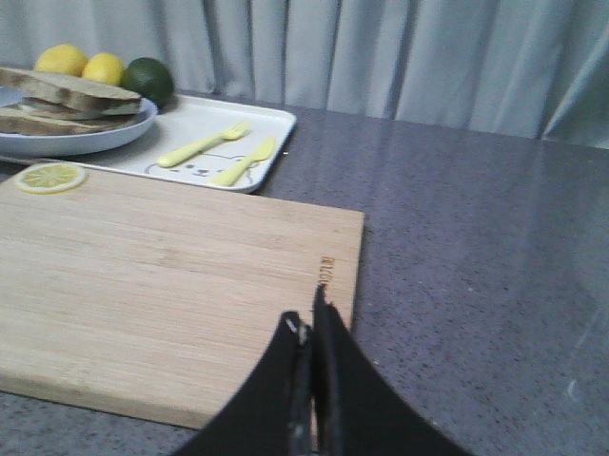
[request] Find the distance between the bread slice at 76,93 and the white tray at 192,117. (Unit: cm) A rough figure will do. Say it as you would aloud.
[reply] Eighteen centimetres
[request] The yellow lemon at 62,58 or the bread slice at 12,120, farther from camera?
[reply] The yellow lemon
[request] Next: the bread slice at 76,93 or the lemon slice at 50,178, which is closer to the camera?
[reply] The lemon slice
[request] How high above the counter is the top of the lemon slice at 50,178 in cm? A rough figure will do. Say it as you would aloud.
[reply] Two centimetres
